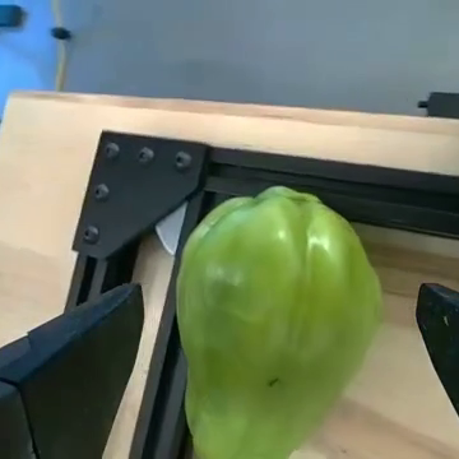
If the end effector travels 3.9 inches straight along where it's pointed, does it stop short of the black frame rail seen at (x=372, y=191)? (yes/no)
no

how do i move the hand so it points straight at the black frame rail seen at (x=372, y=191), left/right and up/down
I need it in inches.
right 1.5 inches; up 0.7 inches

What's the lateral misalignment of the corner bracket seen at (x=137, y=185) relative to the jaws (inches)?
left 2.4 inches

